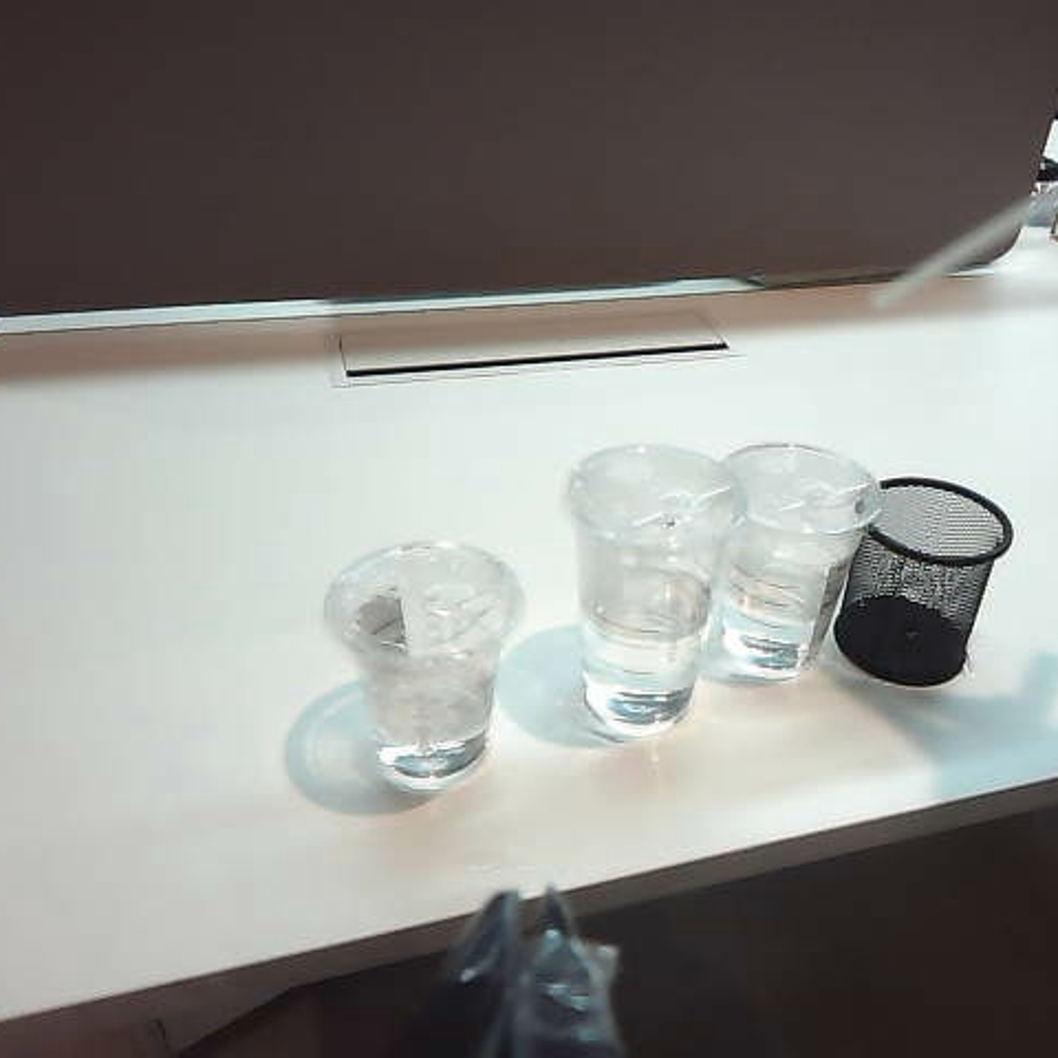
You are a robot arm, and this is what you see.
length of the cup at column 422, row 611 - 12.1 centimetres
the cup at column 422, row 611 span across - 7.8 centimetres
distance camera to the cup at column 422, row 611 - 51.2 centimetres
